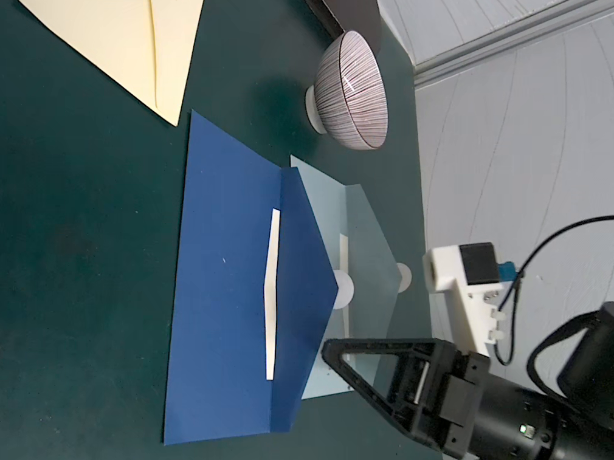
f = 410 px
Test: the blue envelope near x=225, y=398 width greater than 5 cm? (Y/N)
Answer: Y.
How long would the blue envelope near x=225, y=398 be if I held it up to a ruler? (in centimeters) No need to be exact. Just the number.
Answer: 22
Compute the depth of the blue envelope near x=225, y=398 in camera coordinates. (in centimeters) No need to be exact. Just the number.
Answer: 30
